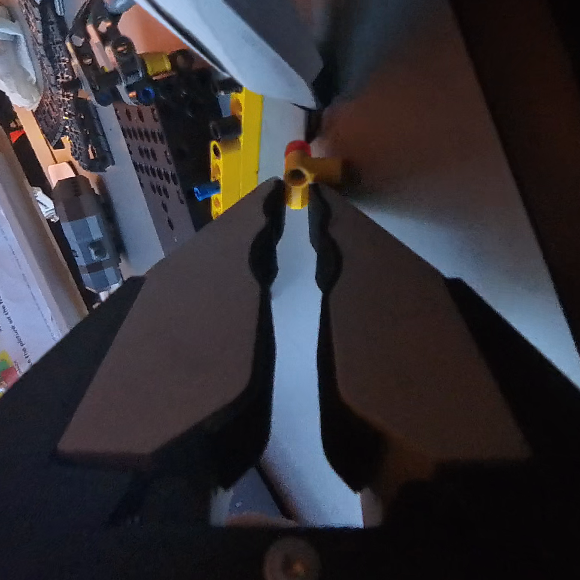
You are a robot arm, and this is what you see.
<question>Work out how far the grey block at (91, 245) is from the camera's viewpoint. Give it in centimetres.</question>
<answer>roughly 42.2 centimetres</answer>
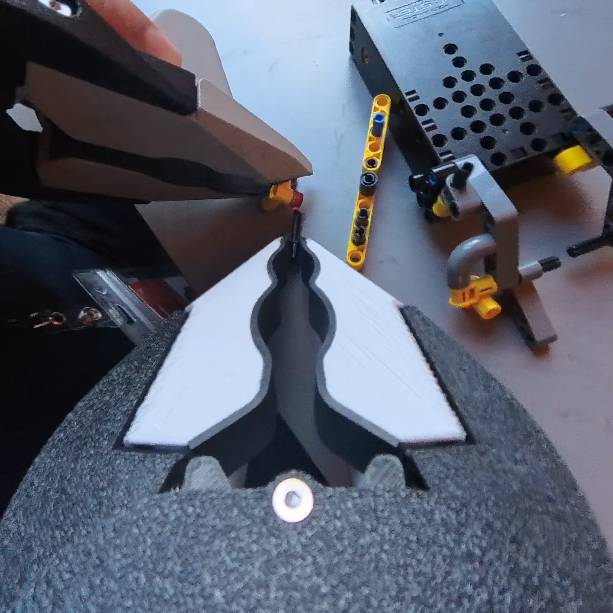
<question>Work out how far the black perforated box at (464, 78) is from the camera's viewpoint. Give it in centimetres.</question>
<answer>roughly 14.1 centimetres</answer>
